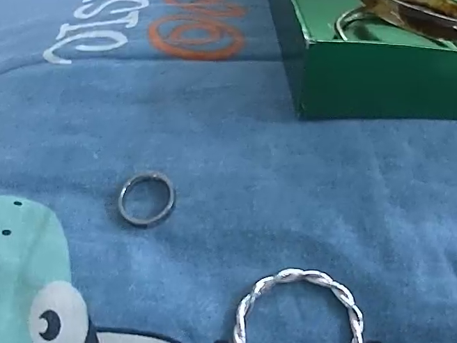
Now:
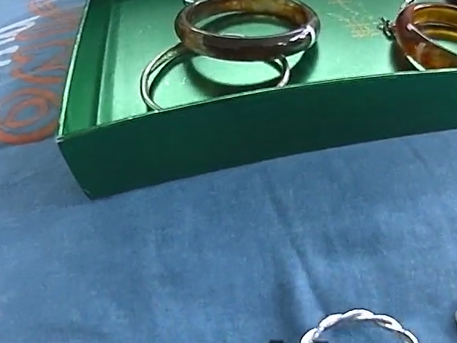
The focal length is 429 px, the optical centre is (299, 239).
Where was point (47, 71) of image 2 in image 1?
[209, 5]
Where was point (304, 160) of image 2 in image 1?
out of view
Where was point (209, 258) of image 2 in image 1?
[433, 189]
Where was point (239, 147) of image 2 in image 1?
[452, 101]
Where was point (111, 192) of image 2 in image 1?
[323, 116]
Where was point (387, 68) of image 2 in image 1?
out of view
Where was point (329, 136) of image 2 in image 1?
out of view
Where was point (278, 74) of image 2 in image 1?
hidden
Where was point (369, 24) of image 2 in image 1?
out of view
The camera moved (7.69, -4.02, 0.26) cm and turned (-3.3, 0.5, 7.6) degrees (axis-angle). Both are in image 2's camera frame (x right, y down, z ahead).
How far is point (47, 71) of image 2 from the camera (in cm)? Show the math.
Match in image 1: (209, 5)
Lens distortion: too large to triangulate
Depth ≈ 20.7 cm
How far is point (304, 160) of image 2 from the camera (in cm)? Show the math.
Match in image 1: out of view, so can't triangulate
Depth ≈ 17.0 cm
